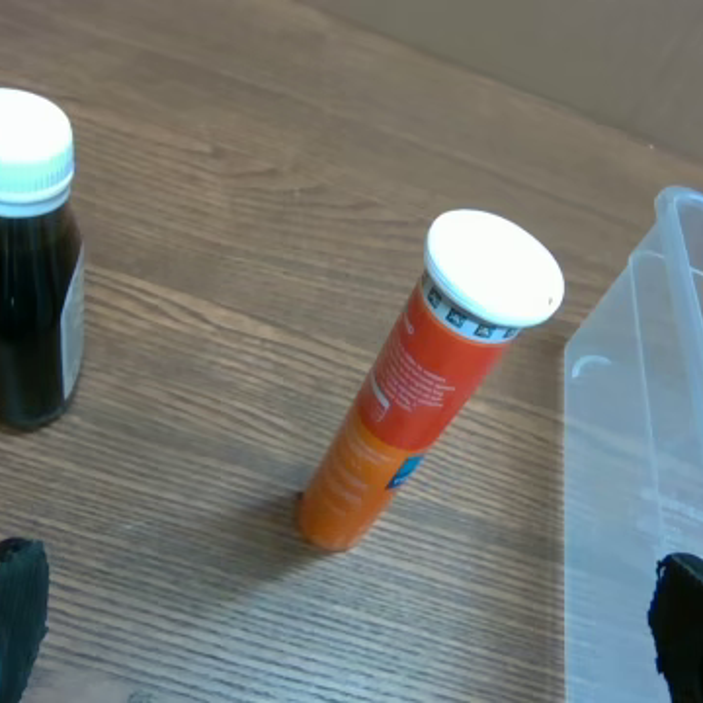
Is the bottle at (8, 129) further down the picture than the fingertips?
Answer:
No
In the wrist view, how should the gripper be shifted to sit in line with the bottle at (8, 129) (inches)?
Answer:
left by 3.3, up by 2.1
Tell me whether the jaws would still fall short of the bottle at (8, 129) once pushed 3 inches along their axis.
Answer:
Yes
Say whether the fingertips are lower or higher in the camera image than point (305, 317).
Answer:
Lower
